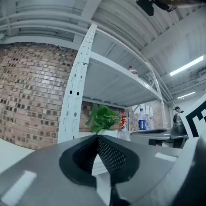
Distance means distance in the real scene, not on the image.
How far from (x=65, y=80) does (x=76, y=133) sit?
83.9 cm

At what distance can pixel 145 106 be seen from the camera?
1680 mm

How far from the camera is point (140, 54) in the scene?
55.25 inches

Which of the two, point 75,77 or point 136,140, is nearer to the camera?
point 136,140

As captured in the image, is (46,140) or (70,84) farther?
(46,140)

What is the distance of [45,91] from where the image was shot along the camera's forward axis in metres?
0.608

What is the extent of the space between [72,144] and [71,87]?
0.153 meters

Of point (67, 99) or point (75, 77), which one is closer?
point (67, 99)

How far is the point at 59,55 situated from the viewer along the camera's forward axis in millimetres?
784

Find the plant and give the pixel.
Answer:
(102, 120)

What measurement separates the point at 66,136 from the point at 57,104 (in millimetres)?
678

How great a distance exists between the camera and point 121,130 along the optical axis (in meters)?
0.455

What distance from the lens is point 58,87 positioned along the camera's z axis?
0.701m

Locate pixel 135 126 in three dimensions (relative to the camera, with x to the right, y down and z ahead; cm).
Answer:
(67.4, 48.0, 124.3)

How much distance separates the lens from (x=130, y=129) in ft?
3.711

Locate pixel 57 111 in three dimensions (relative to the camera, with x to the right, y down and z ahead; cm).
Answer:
(-51.2, 9.8, 63.7)

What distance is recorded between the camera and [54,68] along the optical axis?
712 mm

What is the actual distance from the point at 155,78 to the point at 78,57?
1.040m
